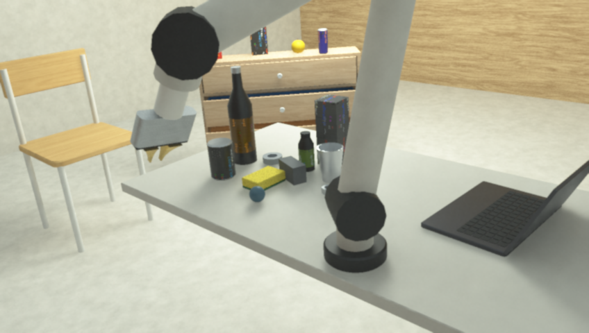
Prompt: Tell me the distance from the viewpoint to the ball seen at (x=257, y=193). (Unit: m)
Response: 1.36 m

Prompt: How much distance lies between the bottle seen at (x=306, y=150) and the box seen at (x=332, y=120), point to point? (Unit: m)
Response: 0.12 m

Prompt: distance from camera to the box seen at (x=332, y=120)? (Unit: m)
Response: 1.52 m

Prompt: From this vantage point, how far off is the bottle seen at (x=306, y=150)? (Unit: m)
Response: 1.53 m

